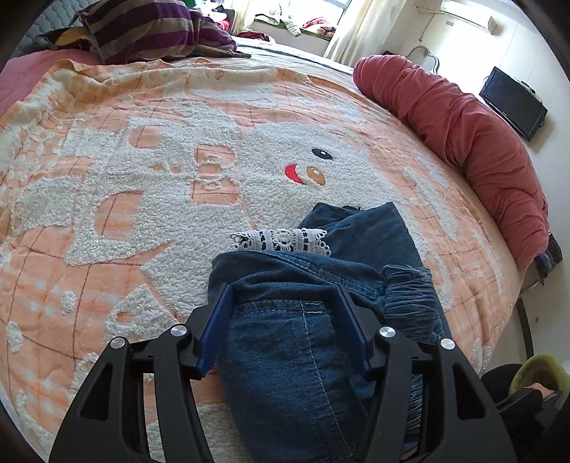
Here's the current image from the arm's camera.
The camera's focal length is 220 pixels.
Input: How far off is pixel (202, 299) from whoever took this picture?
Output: Looks like 5.4 inches.
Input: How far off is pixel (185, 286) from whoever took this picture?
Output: Looks like 5.5 inches.
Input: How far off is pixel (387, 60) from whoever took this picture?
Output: Looks like 22.4 inches.
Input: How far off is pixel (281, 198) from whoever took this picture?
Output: Looks like 8.6 inches.
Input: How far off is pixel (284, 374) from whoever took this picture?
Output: Looks like 3.2 inches.
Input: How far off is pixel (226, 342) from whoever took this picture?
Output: Looks like 3.6 inches.
